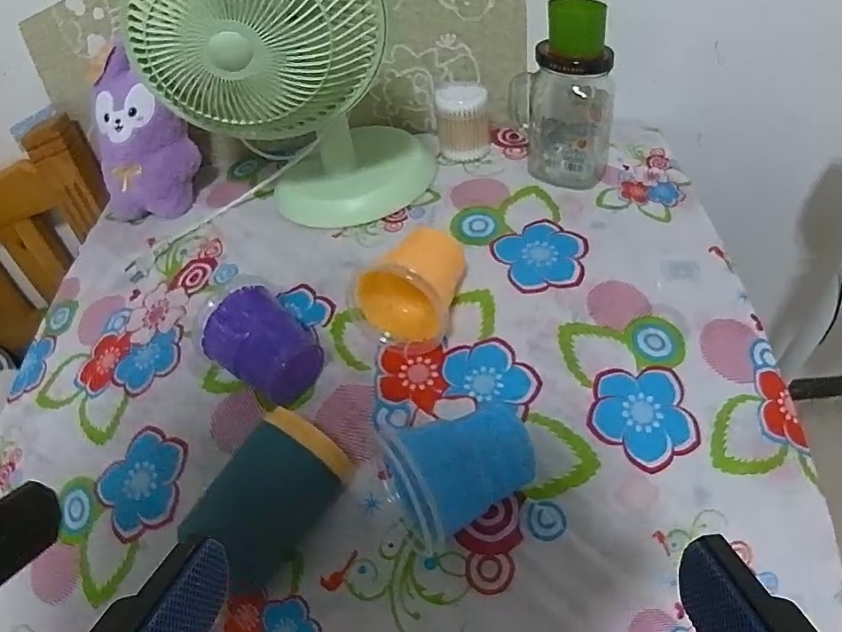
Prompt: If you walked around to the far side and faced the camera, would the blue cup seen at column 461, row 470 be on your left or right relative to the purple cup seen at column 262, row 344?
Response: left

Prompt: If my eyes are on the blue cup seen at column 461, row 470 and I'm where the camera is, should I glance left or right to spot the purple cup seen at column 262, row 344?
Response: left

